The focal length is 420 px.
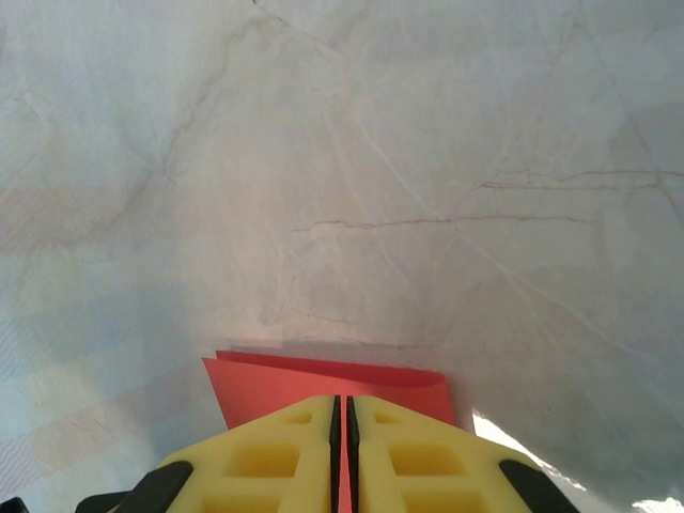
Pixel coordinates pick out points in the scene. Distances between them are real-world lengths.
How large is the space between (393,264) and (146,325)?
0.131m

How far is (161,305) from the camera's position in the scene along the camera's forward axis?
172mm

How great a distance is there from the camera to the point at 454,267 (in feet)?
0.301

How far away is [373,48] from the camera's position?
0.309 ft

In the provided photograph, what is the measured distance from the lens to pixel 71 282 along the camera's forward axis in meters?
0.229

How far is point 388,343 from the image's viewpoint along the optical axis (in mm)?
106

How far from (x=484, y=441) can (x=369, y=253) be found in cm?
5.1

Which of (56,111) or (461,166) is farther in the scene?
(56,111)

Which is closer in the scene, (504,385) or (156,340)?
(504,385)

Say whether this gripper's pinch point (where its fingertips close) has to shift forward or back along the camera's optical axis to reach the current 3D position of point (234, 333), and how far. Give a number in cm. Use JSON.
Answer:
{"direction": "forward", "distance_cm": 5.2}

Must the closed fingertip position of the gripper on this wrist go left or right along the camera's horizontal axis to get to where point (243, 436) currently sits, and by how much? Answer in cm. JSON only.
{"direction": "left", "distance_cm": 1.7}

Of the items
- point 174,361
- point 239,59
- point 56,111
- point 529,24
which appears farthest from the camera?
point 56,111

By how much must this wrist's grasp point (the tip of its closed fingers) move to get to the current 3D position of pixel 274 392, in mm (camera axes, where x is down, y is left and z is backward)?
(8, 22, -42)

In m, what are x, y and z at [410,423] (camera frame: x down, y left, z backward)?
(0.029, -0.013, -0.074)

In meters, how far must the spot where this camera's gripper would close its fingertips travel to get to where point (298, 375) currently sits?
0.033

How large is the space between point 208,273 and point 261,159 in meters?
0.048

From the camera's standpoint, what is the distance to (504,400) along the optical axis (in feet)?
0.295

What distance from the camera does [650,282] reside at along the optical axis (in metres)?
0.071

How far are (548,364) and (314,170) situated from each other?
0.071 m

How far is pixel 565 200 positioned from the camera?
76 millimetres

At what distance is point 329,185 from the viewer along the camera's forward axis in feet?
0.356

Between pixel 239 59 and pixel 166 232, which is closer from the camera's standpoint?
pixel 239 59

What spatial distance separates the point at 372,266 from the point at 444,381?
3.2 cm

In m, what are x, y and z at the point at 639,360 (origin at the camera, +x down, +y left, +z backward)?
(0.018, -0.054, -0.074)

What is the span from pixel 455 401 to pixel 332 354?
0.036 metres

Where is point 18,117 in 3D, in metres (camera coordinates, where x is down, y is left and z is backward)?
(-0.079, 0.178, -0.232)

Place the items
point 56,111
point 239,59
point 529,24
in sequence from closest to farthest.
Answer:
point 529,24
point 239,59
point 56,111
